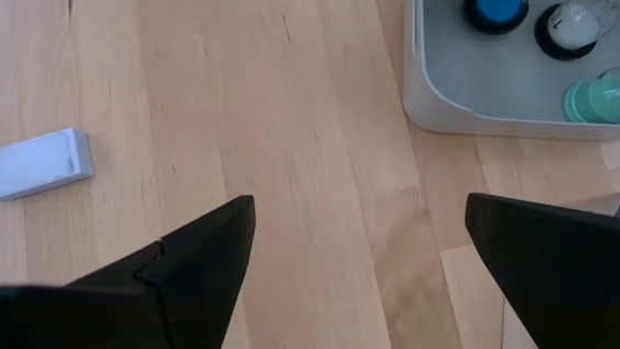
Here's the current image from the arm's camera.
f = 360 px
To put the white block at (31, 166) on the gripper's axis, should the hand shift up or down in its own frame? Down.
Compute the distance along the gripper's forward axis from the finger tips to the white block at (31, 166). Approx. 125 mm.
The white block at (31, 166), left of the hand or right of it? left
